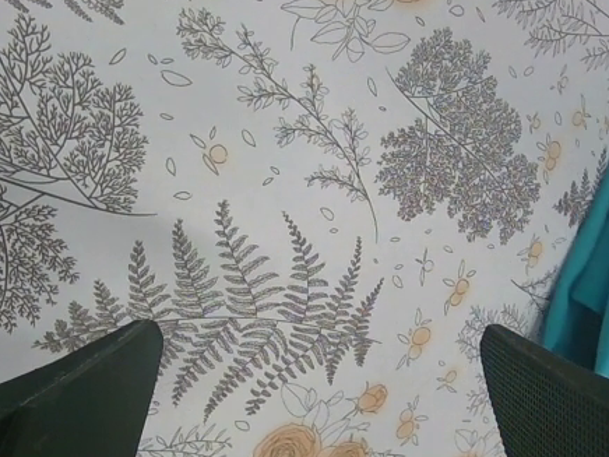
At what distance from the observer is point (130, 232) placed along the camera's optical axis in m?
0.210

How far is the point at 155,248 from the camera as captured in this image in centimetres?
21.7

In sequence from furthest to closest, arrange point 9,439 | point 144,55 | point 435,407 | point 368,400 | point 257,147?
point 435,407
point 368,400
point 257,147
point 144,55
point 9,439

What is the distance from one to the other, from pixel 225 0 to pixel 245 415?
0.179 m

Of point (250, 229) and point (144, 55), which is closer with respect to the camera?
point (144, 55)

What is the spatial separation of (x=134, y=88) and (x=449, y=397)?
248 millimetres

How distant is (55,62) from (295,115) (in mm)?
91

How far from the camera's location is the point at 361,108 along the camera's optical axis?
24.5cm

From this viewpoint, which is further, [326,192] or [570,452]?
[326,192]

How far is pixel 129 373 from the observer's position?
0.418 feet

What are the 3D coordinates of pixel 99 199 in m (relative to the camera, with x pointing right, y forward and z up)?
(-0.074, 0.202, 0.010)

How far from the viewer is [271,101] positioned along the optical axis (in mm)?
225

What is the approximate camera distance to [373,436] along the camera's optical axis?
0.994 ft

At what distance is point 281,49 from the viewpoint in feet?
0.727

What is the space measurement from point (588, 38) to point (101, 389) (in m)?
0.310

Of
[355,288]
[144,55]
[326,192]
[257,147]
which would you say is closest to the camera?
[144,55]

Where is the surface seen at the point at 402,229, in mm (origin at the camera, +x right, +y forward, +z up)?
(50, 275, -1)

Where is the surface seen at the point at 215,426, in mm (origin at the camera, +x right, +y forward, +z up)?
(-41, 250, -92)

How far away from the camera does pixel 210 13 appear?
0.674ft

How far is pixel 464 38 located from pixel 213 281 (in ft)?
0.535

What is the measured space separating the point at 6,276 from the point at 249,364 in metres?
0.108

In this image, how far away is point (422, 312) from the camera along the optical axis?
296 millimetres

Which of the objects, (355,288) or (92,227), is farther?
(355,288)
